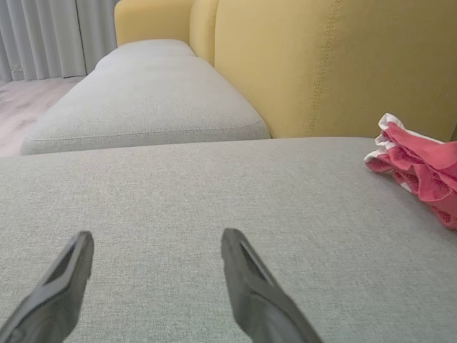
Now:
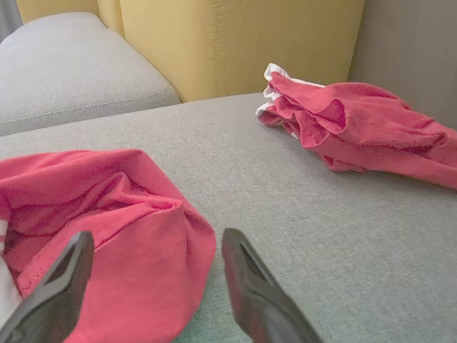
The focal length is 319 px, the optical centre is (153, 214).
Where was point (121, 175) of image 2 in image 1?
moved
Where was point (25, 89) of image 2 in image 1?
[127, 108]
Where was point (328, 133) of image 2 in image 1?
[451, 191]
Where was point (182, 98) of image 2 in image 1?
[273, 133]
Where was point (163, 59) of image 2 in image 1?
[256, 93]
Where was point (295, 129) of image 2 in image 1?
[407, 180]
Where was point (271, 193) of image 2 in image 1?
[383, 240]
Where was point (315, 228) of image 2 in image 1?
[430, 280]
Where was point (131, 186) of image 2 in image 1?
moved
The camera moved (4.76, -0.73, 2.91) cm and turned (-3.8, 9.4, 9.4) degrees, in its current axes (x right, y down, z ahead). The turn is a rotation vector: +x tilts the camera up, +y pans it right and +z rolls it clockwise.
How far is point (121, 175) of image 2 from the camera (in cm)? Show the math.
Match in image 1: it moved, so can't triangulate
Depth ~ 18.8 cm
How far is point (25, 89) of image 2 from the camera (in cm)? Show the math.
Match in image 1: (127, 108)
Lens distortion: small
Corrected for the turn = (127, 108) rotated by (3.8, -9.4, -9.4) degrees = (52, 91)
Shift in x = 52 - 25 = 27 px
Pixels from centre = 52 - 153 = -101 px
Depth = (focal length * move right - pixels from centre * move ahead) / shift = (319 * 4.76 - (-101) * 2.91) / 27 = (1518.44 - (-293.91)) / 27 = 1812.35 / 27 = 67.1 cm
